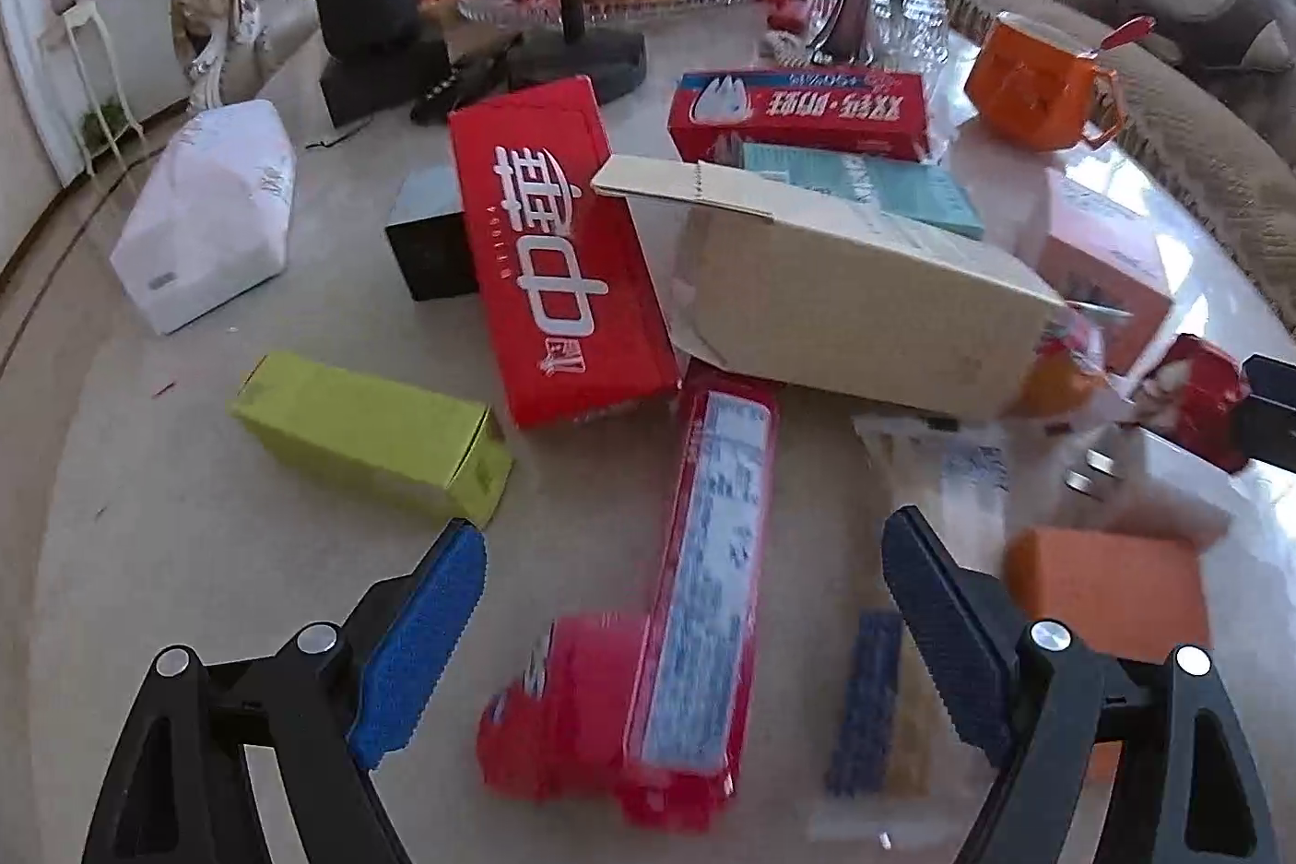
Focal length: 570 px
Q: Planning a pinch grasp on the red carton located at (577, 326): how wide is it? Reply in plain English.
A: It's about 1.7 inches across.
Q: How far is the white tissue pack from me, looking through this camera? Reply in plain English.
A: It's roughly 7.5 inches from the lens.
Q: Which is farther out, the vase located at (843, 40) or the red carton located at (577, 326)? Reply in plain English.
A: The vase is the farther one.
